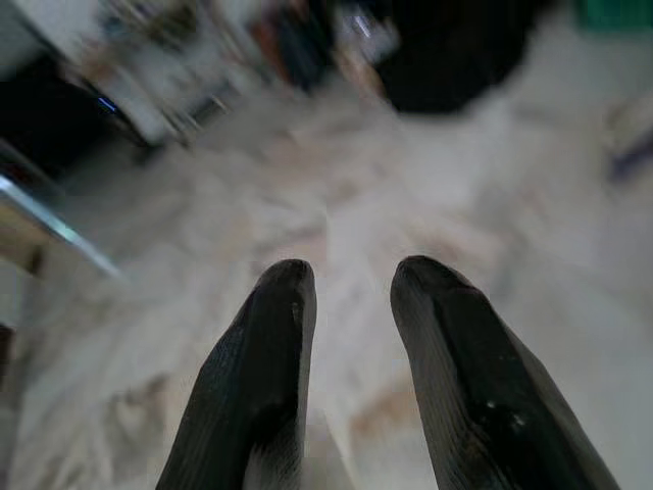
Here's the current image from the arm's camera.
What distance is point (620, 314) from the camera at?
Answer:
The depth is 0.804 m.
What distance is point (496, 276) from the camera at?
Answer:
The depth is 0.948 m.
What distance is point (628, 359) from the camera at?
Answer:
The depth is 0.772 m.
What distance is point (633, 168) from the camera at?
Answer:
The depth is 0.951 m.
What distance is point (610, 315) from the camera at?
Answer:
The depth is 0.810 m.
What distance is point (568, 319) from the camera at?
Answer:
The depth is 0.833 m.
